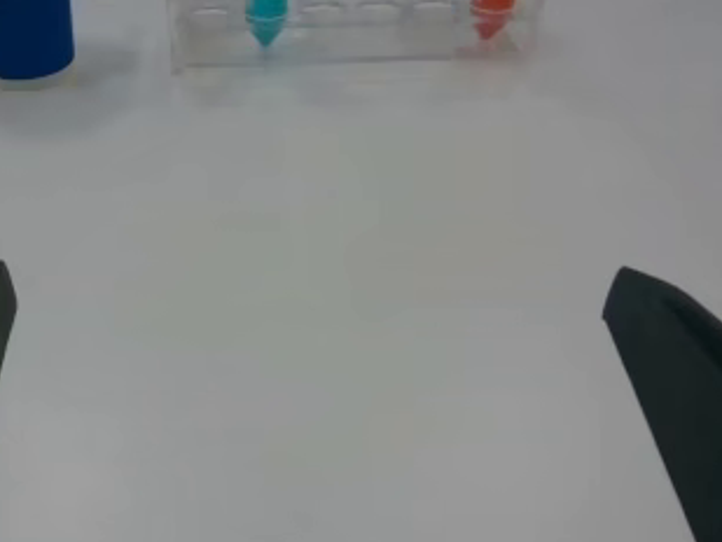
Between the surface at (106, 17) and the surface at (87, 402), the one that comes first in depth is the surface at (87, 402).
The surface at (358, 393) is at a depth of 295 mm.
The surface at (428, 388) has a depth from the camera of 299 mm.
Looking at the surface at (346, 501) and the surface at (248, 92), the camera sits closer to the surface at (346, 501).
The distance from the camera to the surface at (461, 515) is 258 mm.
